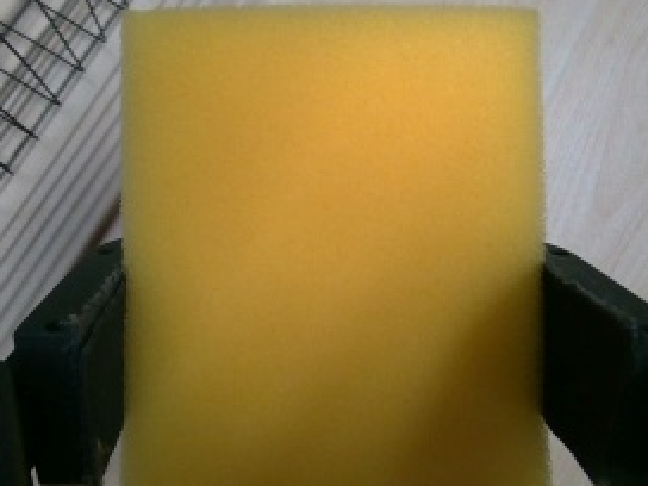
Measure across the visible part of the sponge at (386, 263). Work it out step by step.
Physical size ~ 6.5 cm
Endpoints: (125, 263), (539, 263)
Size in the image = 539 - 125 = 414 px
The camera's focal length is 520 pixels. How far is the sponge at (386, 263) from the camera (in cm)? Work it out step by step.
Depth = focal length * physical size / size in the image = 520 * 6.5 / 414 = 8.2 cm
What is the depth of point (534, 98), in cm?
8.1
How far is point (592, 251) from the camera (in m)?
0.18
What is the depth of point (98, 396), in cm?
7.1
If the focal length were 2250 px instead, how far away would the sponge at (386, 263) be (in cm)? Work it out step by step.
Depth = focal length * physical size / size in the image = 2250 * 6.5 / 414 = 35.3 cm
